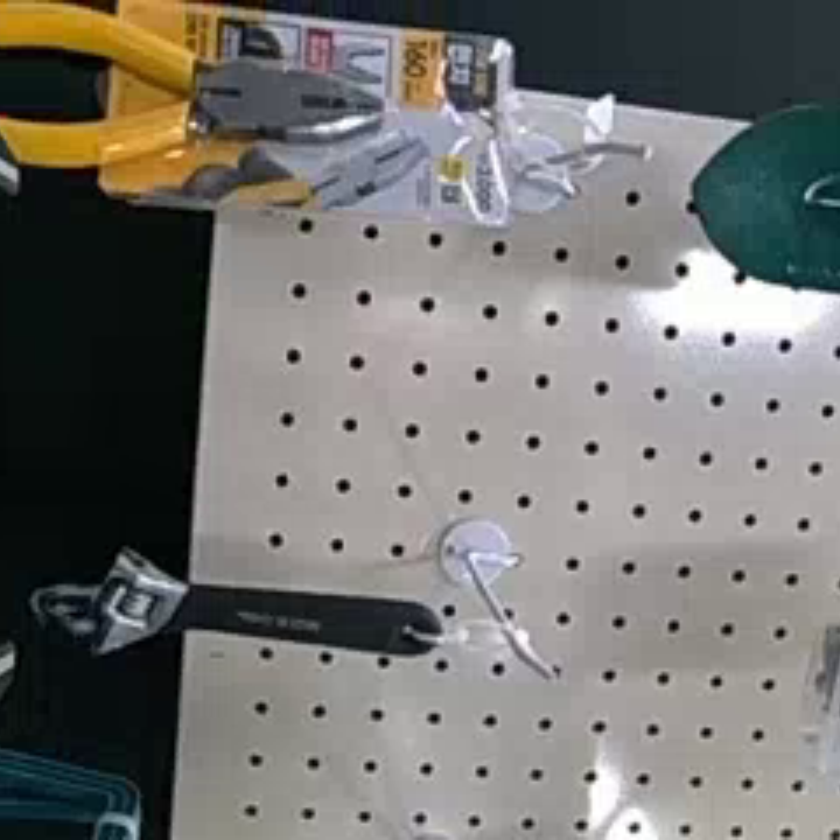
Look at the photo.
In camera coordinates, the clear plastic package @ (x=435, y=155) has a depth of 25.6 centimeters.
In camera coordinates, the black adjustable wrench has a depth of 31.3 centimeters.
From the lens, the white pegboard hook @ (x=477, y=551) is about 35.8 centimeters away.
